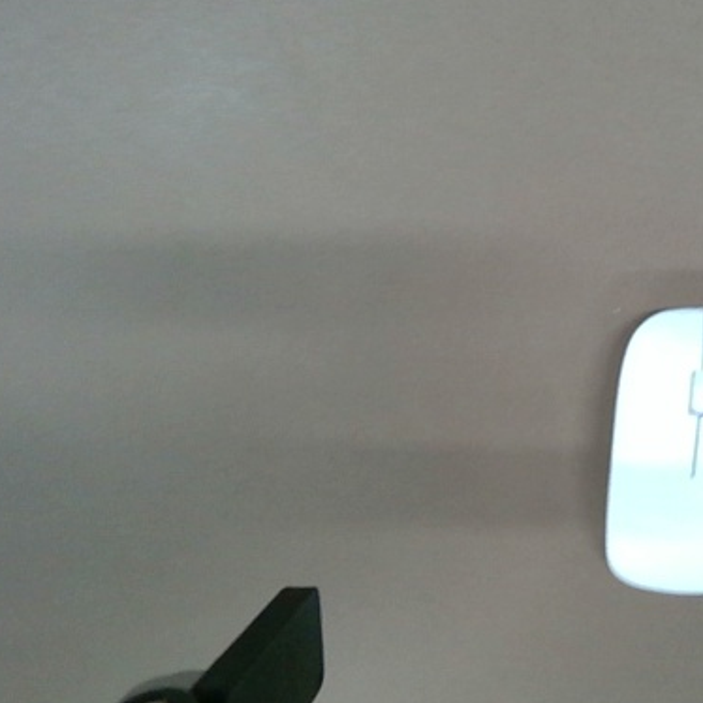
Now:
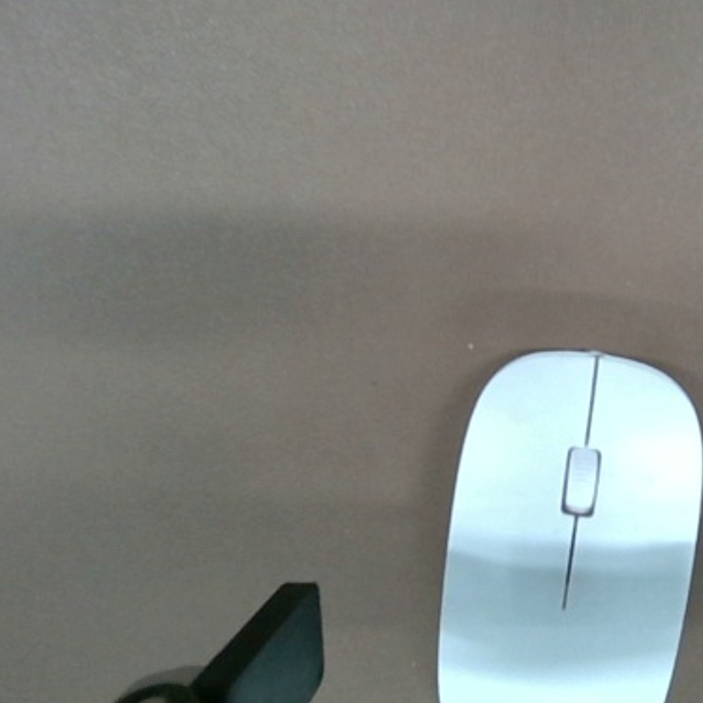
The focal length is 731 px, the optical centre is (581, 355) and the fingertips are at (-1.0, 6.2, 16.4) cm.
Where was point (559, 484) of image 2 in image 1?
[686, 396]
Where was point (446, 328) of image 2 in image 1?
[595, 300]
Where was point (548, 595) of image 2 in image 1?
[681, 472]
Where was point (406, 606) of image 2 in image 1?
[577, 498]
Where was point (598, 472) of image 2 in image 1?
out of view
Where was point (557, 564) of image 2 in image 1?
[686, 451]
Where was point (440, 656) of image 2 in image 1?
[608, 528]
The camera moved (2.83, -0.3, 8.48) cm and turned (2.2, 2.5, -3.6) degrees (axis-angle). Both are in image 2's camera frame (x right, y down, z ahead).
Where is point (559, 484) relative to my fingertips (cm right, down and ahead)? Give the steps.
Match in image 1: (686, 396)
Lens distortion: small
Without the rotation = (686, 396) rotated by (-2.2, -2.5, 3.6) degrees = (650, 429)
Parallax in x = 650 - 559 = 91 px
Pixels from centre = 650 - 581 = 69 px
Depth = (focal length * move right - pixels from centre * move ahead) / parallax = (731 * 2.83 - 69 * 8.48) / 91 = (2068.73 - 585.12) / 91 = 1483.61 / 91 = 16.3 cm
Right of the camera = (x - centre x) * depth / focal length = (559 - 581) * 16.3 / 731 = -0.5 cm
Down from the camera = (y - centre y) * depth / focal length = (484 - 355) * 16.3 / 731 = 2.9 cm
Offset = (right, down, depth) - fingertips = (-0.5, 2.9, 16.3) - (-1.0, 6.2, 16.4) = (0.5, -3.3, -0.1) cm
If I closed now, would that point be between the fingertips? no
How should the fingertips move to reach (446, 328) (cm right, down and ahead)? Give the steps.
Match in image 1: (595, 300)
Lens distortion: small
Without the rotation = (595, 300) rotated by (-2.2, -2.5, 3.6) degrees = (566, 328)
Parallax in x = 566 - 446 = 120 px
Pixels from centre = 566 - 581 = -15 px
Depth = (focal length * move right - pixels from centre * move ahead) / parallax = (731 * 2.83 - (-15) * 8.48) / 120 = (2068.73 - (-127.2)) / 120 = 2195.93 / 120 = 18.3 cm
Right of the camera = (x - centre x) * depth / focal length = (446 - 581) * 18.3 / 731 = -3.4 cm
Down from the camera = (y - centre y) * depth / focal length = (328 - 355) * 18.3 / 731 = -0.7 cm
Offset = (right, down, depth) - fingertips = (-3.4, -0.7, 18.3) - (-1.0, 6.2, 16.4) = (-2.4, -6.9, 1.9) cm
If I closed now, would that point be between the fingertips? no
